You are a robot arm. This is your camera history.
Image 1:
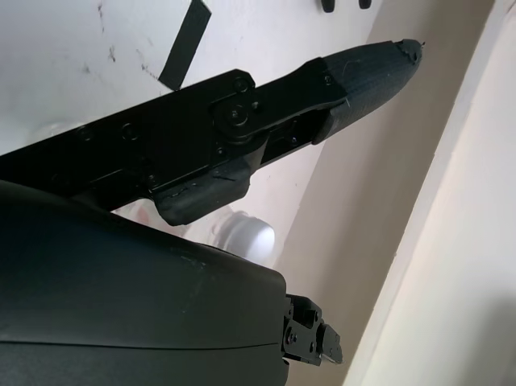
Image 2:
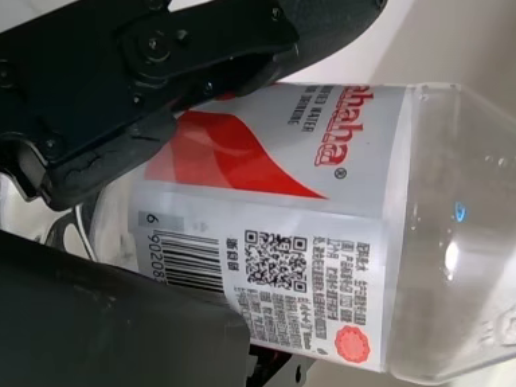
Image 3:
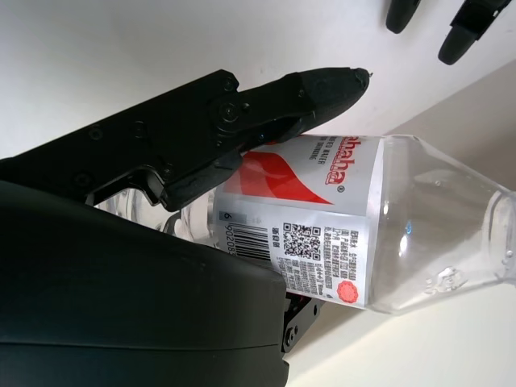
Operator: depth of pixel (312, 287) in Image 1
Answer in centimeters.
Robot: 84.1 centimeters
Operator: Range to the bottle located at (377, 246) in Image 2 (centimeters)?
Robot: 8.7 centimeters
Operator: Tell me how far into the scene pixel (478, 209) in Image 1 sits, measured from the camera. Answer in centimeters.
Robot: 81.0 centimeters
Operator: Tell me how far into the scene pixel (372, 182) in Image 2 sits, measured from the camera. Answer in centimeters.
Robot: 8.9 centimeters
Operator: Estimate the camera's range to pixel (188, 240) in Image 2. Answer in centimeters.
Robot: 9.9 centimeters
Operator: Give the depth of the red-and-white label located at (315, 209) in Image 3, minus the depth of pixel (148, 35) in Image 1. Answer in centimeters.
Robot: -17.1 centimeters
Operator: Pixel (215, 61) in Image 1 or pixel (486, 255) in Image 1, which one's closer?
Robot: Pixel (215, 61) in Image 1
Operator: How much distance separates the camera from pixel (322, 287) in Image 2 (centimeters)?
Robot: 9.3 centimeters
